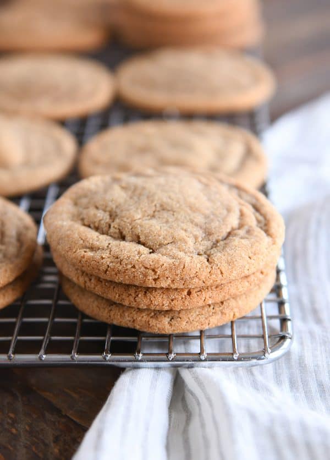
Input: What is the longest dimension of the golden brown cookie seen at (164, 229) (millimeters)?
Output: The actual length of the golden brown cookie seen at (164, 229) is close to 83 millimetres.
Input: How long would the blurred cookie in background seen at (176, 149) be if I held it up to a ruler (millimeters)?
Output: The actual length of the blurred cookie in background seen at (176, 149) is close to 82 millimetres.
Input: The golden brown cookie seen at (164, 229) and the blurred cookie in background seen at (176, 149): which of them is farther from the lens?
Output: Comparing the blurred cookie in background seen at (176, 149) and the golden brown cookie seen at (164, 229), the more distant object is the blurred cookie in background.
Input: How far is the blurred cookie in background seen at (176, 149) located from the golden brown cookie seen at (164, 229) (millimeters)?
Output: Measured in 3D, the distance from the blurred cookie in background seen at (176, 149) to the golden brown cookie seen at (164, 229) is 97 millimetres.
